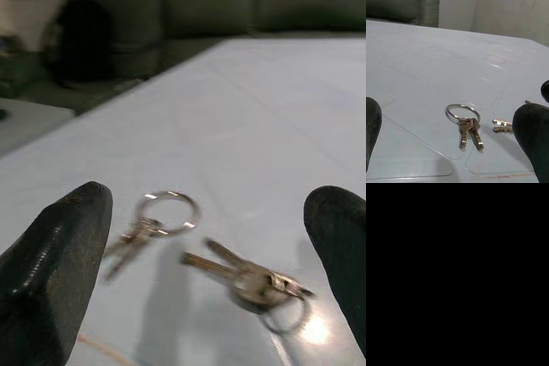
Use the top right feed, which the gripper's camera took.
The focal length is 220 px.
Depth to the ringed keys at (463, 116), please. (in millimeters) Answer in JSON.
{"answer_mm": 271}
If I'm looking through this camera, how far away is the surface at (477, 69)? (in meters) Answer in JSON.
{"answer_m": 0.464}
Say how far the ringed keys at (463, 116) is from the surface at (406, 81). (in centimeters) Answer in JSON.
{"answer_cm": 11.8}
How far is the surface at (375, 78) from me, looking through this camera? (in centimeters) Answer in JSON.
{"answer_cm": 32.5}
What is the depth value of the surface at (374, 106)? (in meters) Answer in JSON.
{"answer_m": 0.095}
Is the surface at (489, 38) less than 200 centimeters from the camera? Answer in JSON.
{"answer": true}
